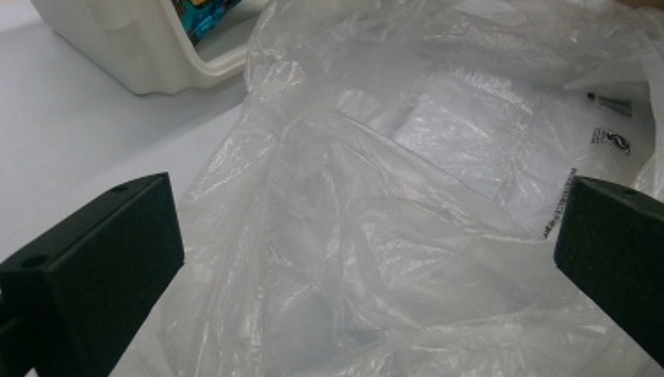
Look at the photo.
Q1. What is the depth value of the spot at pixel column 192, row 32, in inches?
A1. 10.5 in.

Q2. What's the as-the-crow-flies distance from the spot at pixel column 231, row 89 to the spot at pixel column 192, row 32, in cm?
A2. I get 4.8 cm.

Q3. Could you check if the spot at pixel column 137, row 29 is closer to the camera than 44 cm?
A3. yep

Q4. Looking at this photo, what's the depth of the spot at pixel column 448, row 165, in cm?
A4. 21.0 cm, roughly.

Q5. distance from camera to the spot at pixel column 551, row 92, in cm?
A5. Around 25.5 cm.

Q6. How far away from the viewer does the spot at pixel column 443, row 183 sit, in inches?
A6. 7.4 in or so.

